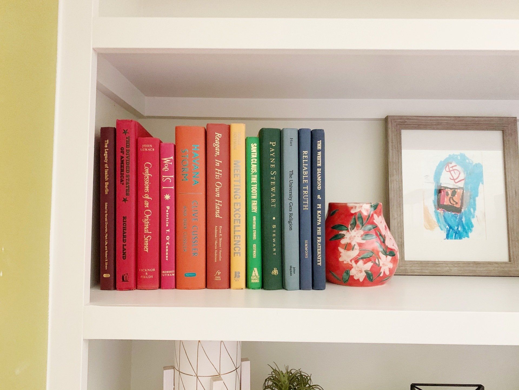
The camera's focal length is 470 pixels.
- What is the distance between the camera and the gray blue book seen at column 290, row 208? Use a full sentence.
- The distance between the lens and the gray blue book seen at column 290, row 208 is 686 mm.
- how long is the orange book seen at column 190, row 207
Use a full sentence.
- In the real world, the longest dimension of the orange book seen at column 190, row 207 is about 234 mm.
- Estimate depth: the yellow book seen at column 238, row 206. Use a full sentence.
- Along the camera's viewing axis, the yellow book seen at column 238, row 206 is 690 mm out.
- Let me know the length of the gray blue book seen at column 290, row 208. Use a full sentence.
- The longest visible dimension of the gray blue book seen at column 290, row 208 is 233 mm.
